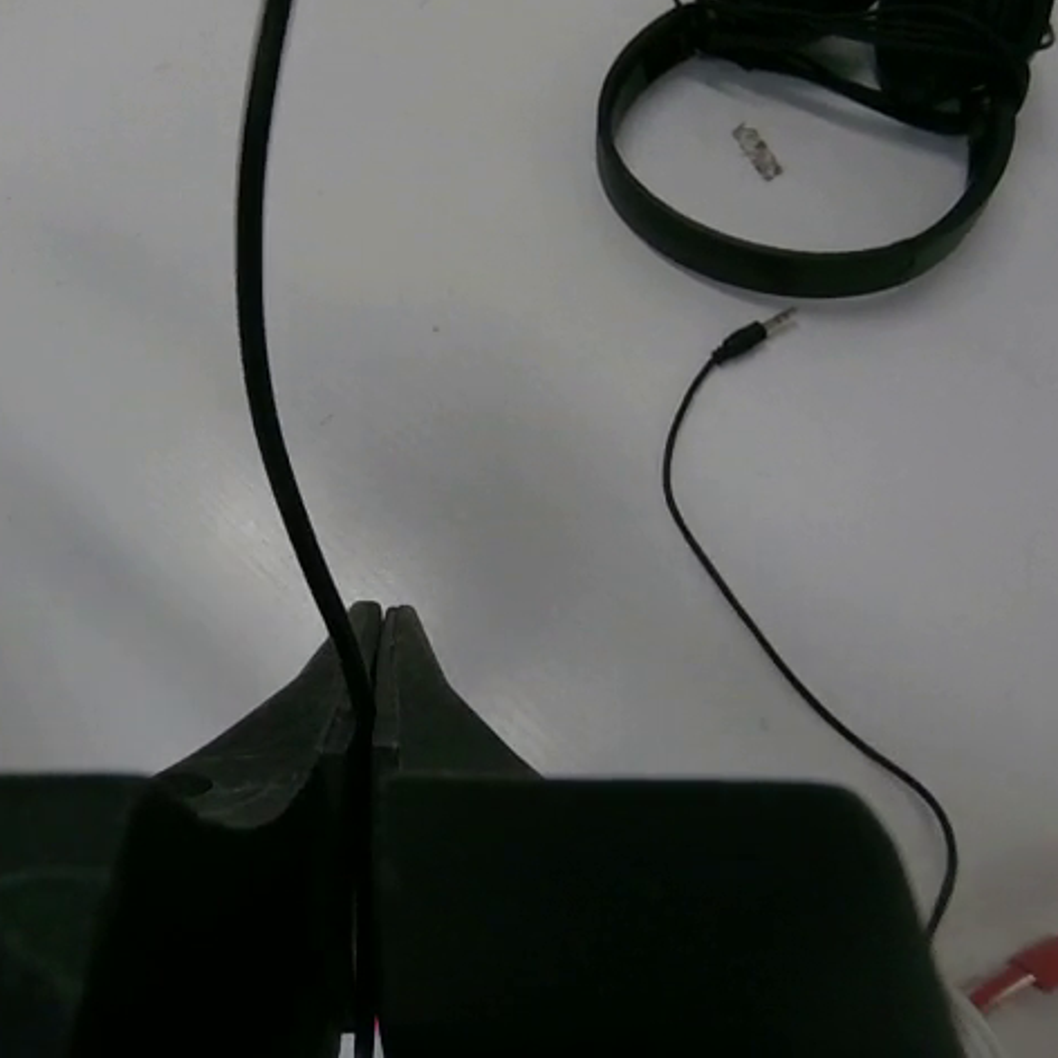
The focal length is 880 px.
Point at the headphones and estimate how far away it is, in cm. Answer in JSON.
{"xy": [958, 43], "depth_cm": 30.9}
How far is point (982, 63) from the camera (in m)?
0.307
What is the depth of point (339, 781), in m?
0.080
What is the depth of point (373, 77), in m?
0.397
